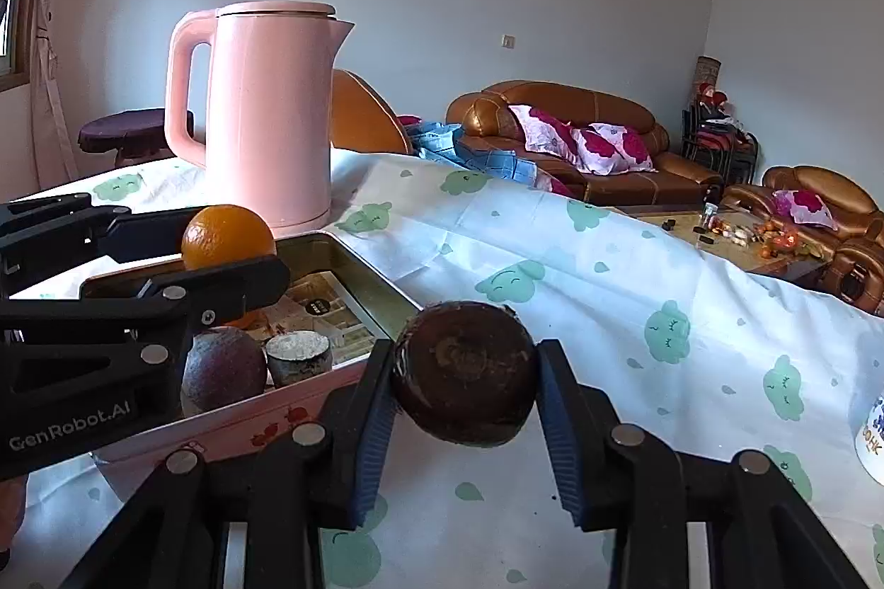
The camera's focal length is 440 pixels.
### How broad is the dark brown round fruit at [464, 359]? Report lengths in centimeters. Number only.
3.7

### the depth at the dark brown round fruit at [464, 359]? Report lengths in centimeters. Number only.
10.5

